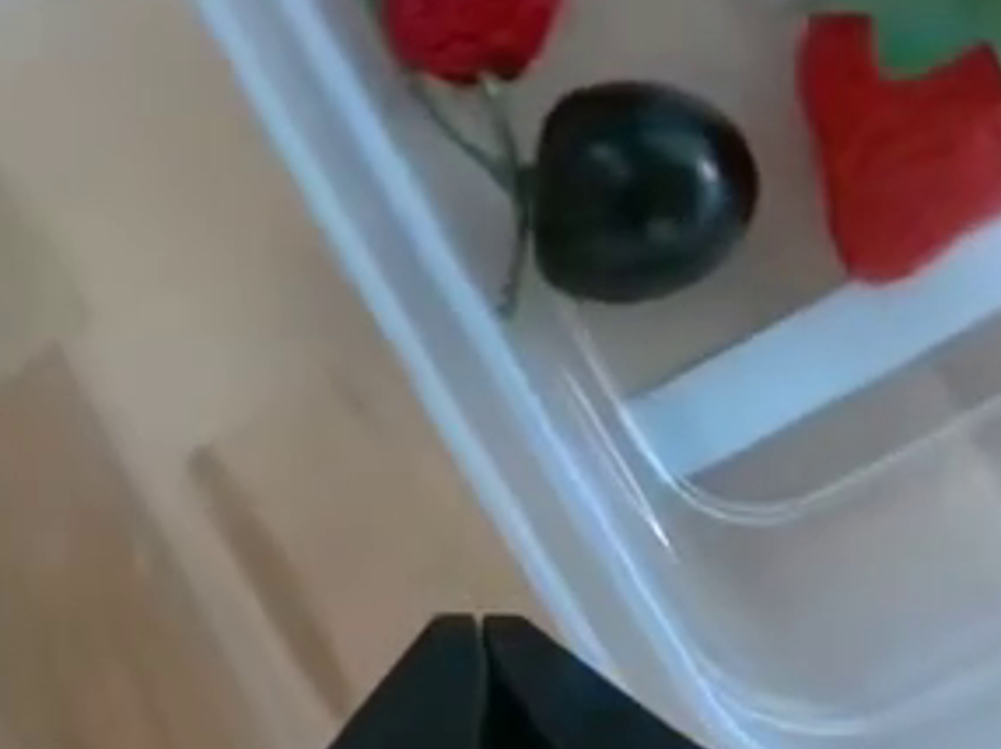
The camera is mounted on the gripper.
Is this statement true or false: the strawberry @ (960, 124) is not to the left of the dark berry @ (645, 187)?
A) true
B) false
A) true
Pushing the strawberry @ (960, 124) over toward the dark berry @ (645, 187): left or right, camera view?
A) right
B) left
B) left
